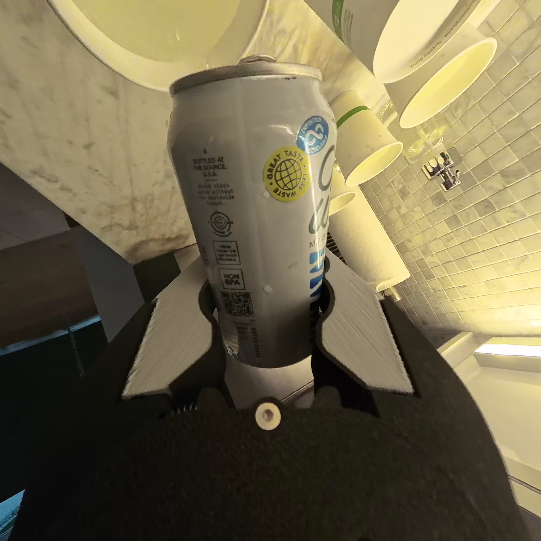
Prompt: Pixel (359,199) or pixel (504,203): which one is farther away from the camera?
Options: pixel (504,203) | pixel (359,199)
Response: pixel (359,199)

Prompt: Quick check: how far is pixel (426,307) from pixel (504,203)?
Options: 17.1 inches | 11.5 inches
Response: 11.5 inches

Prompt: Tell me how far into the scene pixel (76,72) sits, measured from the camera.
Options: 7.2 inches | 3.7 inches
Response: 7.2 inches

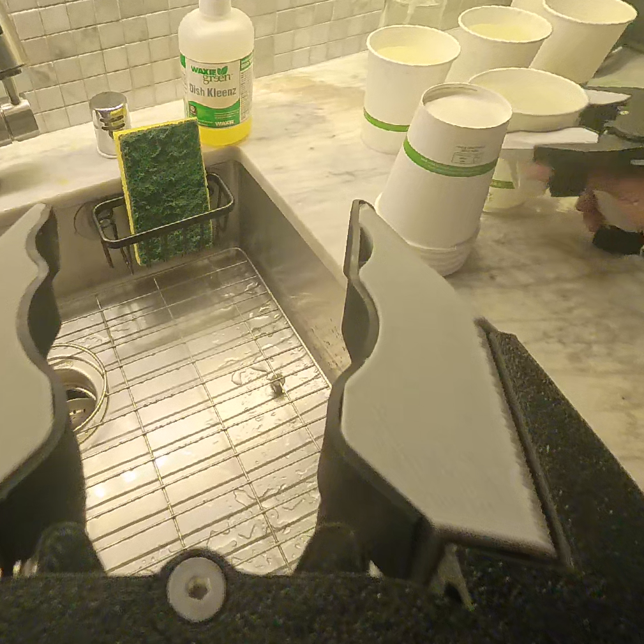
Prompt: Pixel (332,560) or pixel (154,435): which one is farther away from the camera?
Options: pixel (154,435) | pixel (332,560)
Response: pixel (154,435)

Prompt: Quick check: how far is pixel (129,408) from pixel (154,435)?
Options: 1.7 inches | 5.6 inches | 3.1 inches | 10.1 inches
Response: 1.7 inches

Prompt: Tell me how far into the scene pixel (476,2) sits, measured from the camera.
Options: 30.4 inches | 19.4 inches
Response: 30.4 inches

